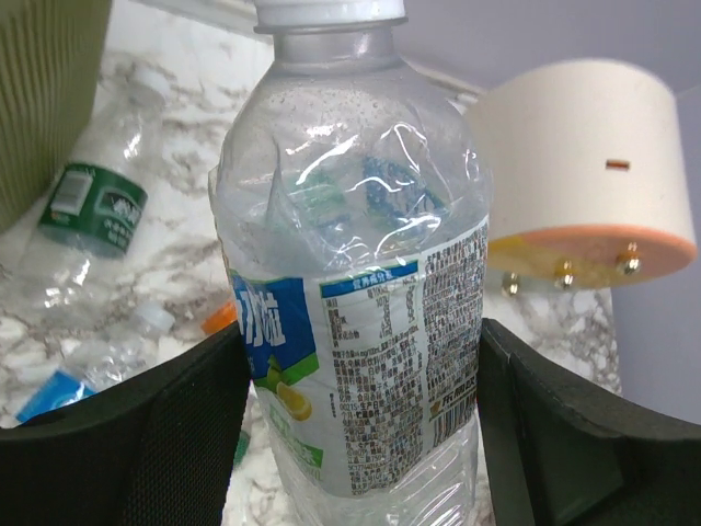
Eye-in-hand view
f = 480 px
Which has the larger distance to the camera, the spot at (102, 27) or the spot at (277, 179)? Comparing how far the spot at (102, 27) and the spot at (277, 179) are from the camera, the farther is the spot at (102, 27).
What depth does the camera see the spot at (513, 448) at? Along the camera's viewing axis, the spot at (513, 448) is 96 mm out.
Judging from the image, how far is the crumpled bottle at (356, 241) from the spot at (277, 179)? Measured in 3D, the distance from the crumpled bottle at (356, 241) to the spot at (277, 179) is 20 mm.
Could you estimate how far the crumpled bottle at (356, 241) is from the camera? In this image, the depth of the crumpled bottle at (356, 241) is roughly 95 mm.
What depth does the camera see the spot at (216, 328) at? The depth of the spot at (216, 328) is 405 mm.
Which of the two, the spot at (575, 68) or the spot at (88, 221), is further from the camera? Between the spot at (88, 221) and the spot at (575, 68), the one that lies farther from the camera is the spot at (575, 68).
Need depth of the spot at (615, 32) from the camera. From where the picture was taken, the spot at (615, 32) is about 567 mm away.
